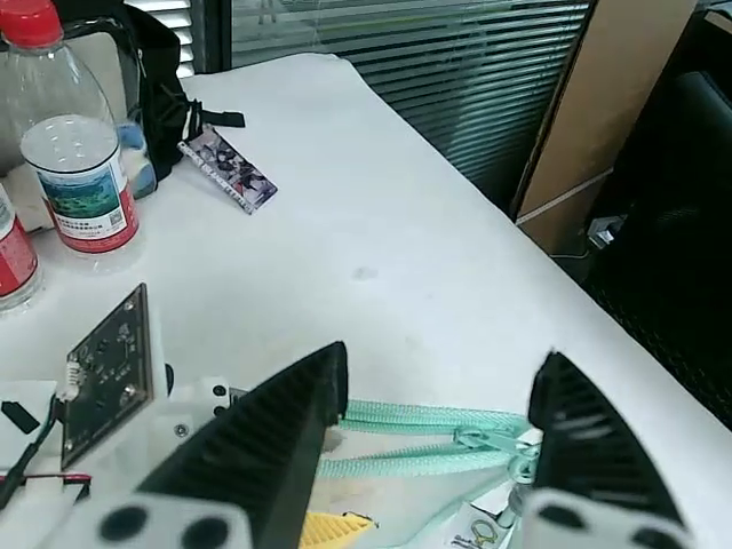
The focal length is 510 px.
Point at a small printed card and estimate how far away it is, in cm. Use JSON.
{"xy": [212, 153], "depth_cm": 55.3}
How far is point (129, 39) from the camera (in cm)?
42.2
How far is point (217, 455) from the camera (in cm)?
9.2
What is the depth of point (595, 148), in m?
1.480
